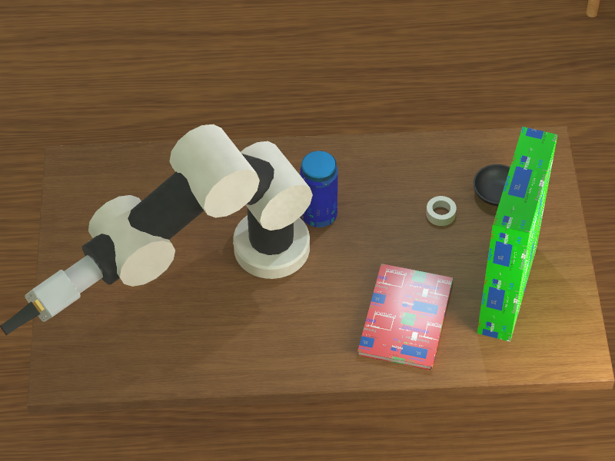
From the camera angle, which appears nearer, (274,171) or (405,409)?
(274,171)

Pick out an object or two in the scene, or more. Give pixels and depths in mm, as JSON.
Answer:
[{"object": "book", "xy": [405, 316], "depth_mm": 2632}, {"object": "jar", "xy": [320, 187], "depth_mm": 2663}]

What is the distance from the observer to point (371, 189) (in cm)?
280.9

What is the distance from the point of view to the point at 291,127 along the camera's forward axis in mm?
3775

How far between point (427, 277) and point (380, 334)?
0.462ft

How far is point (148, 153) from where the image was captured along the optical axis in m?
2.86

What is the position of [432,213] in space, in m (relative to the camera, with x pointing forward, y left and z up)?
(2.751, -0.218, 0.029)

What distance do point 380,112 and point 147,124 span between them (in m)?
0.56

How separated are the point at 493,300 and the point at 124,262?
59.1 centimetres

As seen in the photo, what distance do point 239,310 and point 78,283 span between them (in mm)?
303

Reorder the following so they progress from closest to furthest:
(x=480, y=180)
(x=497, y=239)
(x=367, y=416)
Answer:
(x=497, y=239) → (x=480, y=180) → (x=367, y=416)

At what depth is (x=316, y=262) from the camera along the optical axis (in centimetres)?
271.5

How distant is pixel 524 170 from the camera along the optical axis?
8.017 ft

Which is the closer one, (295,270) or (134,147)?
(295,270)

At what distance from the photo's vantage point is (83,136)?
3.76 metres

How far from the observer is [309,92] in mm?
3841

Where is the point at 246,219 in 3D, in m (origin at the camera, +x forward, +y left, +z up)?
(2.727, 0.106, 0.019)

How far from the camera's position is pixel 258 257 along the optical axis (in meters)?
2.68
